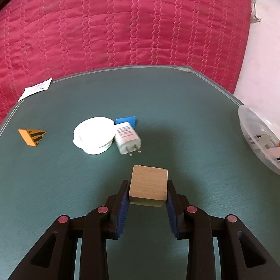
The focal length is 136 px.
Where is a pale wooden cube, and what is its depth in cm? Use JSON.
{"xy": [149, 181], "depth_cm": 10.7}
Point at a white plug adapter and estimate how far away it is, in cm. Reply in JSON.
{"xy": [127, 138], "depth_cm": 17.8}
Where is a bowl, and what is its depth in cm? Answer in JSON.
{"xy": [257, 125], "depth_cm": 27.3}
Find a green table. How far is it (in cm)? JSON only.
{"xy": [191, 125], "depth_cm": 24.1}
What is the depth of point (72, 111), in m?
0.26
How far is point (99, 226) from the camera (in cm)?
6.1
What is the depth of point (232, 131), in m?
0.24
